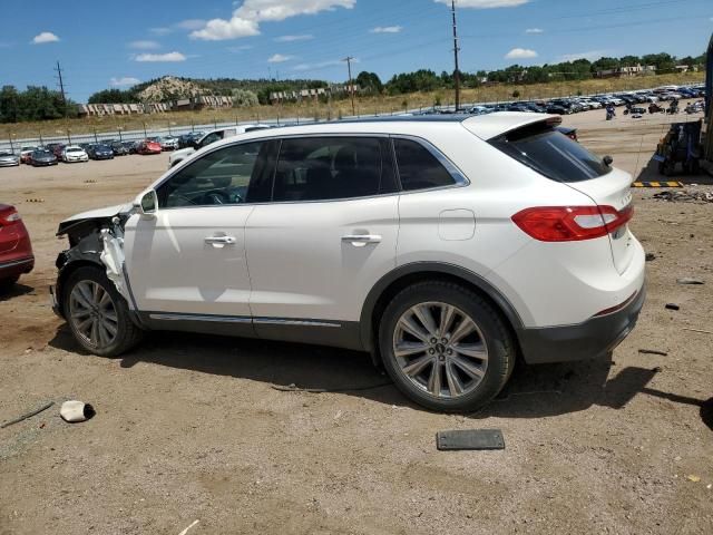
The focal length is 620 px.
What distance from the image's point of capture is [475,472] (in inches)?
126

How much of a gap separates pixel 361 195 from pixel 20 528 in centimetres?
254

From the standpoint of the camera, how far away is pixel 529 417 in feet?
12.1

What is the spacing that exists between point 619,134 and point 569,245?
39320 millimetres

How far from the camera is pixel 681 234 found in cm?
855

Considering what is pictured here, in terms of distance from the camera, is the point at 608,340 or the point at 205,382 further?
the point at 205,382

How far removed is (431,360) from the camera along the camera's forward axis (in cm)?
376

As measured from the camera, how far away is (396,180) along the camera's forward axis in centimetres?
379

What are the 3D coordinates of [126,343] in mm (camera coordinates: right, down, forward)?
(-1873, 621, 5066)

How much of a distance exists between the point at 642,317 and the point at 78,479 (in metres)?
4.42

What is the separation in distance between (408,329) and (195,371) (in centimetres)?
191

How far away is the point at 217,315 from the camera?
4473 millimetres

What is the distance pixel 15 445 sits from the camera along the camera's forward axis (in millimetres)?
3861

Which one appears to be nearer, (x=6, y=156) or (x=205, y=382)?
(x=205, y=382)

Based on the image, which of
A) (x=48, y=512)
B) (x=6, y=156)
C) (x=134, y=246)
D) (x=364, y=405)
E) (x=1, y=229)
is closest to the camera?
(x=48, y=512)

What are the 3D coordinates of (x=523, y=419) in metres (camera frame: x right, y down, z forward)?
(0.98, 0.90, 3.68)

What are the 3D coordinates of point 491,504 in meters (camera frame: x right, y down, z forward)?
(0.64, 1.11, 2.92)

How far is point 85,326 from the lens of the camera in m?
5.19

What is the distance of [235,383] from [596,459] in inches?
97.5

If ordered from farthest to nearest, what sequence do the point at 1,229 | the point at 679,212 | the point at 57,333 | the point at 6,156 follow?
the point at 6,156
the point at 679,212
the point at 1,229
the point at 57,333

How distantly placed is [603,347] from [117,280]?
3551 millimetres

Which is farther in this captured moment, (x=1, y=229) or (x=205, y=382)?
(x=1, y=229)

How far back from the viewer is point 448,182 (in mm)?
3631
